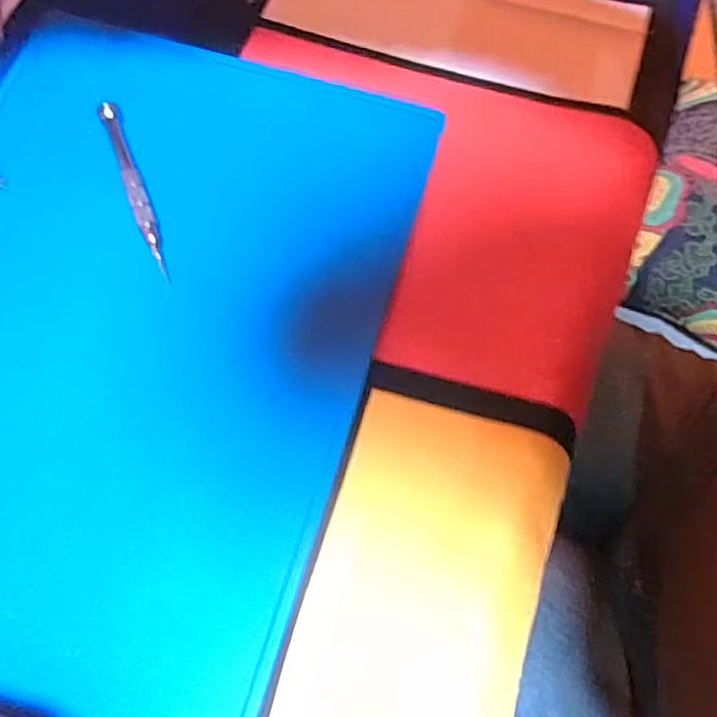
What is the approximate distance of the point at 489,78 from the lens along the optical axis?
0.358m

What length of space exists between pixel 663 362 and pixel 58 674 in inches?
17.39

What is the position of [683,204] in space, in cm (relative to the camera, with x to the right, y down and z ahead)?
(52.1, -24.7, 105.9)

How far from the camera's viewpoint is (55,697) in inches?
10.15

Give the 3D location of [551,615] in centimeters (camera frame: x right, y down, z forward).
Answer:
(12.5, 16.7, 42.7)

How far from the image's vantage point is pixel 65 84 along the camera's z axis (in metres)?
0.345

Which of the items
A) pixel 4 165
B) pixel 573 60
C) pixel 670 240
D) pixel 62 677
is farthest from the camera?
pixel 670 240

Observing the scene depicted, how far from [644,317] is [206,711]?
104.0 centimetres

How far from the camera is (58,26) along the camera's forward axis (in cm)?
35.4

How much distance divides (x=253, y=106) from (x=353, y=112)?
53 millimetres

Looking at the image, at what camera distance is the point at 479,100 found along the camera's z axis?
35.5cm

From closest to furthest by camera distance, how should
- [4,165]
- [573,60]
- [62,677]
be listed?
[62,677] → [4,165] → [573,60]

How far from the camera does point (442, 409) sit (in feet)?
0.974

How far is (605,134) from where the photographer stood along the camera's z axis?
350 millimetres

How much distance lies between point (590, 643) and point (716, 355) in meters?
0.821

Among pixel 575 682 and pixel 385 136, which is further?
pixel 575 682

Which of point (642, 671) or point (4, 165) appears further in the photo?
point (642, 671)

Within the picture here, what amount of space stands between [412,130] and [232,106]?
9.6 centimetres

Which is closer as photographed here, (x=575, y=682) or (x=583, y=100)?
(x=583, y=100)

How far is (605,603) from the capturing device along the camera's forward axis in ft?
1.398

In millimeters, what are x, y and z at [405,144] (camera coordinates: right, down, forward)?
(25, -113, 348)

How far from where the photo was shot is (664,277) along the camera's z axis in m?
1.042
